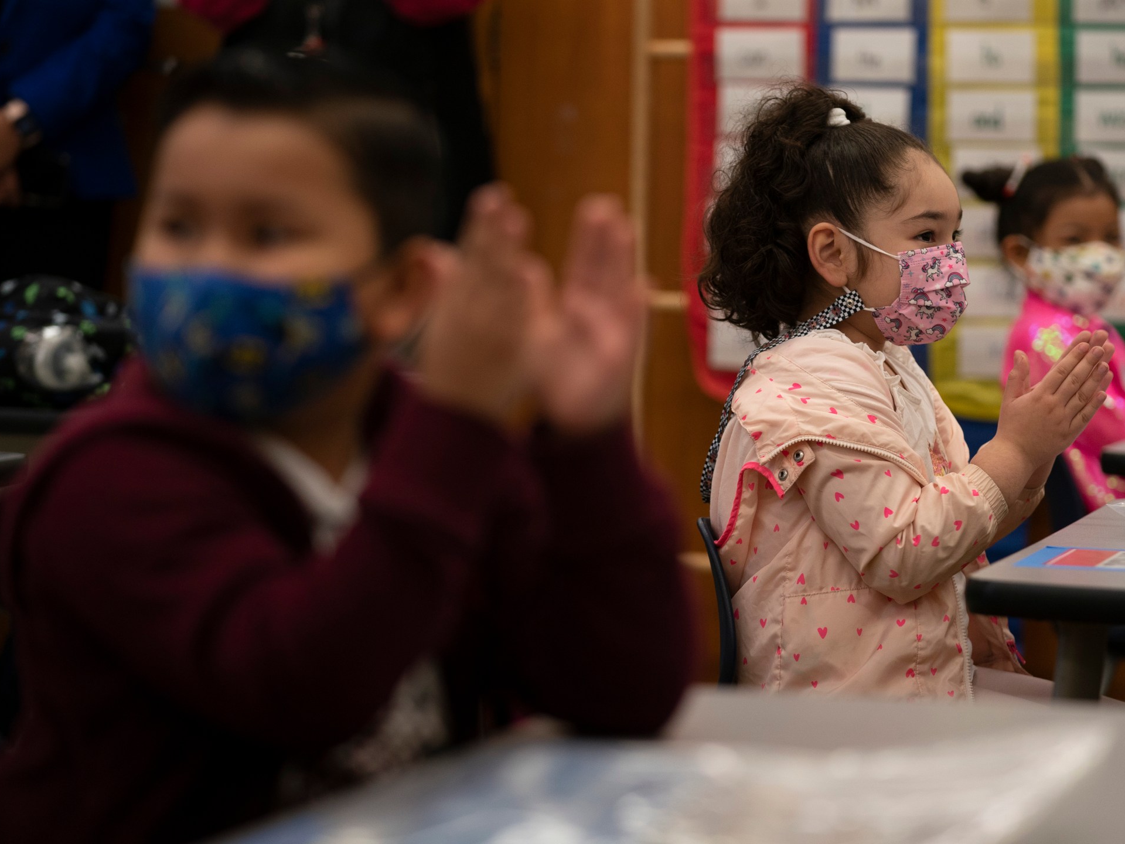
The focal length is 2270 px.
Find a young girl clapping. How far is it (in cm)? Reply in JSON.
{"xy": [861, 415], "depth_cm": 184.8}
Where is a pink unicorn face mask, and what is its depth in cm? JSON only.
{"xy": [924, 293], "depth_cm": 199.0}
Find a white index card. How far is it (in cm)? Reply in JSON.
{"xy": [991, 116], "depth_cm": 312.5}
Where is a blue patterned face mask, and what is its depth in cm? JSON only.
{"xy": [245, 340], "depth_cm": 128.1}
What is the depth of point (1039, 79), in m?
3.13
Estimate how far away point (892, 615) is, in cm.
184.1
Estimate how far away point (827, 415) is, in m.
1.83
